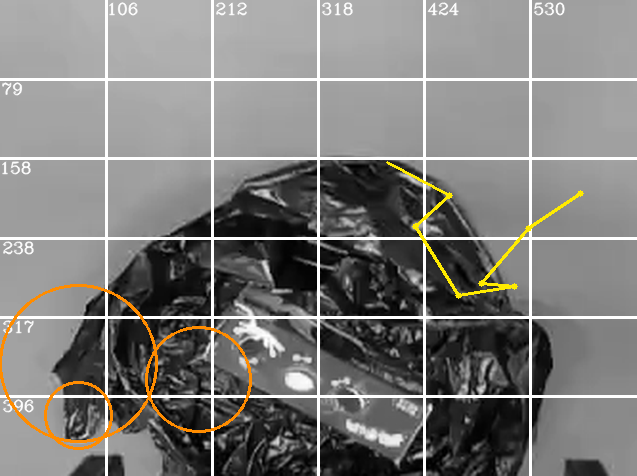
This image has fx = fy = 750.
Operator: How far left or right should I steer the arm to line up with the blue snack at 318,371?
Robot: Left by 2.0 inches.
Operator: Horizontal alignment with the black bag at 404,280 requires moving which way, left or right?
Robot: Right.
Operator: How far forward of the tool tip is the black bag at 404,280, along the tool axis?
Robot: 14.4 inches.
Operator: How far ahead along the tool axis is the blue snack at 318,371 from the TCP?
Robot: 15.9 inches.
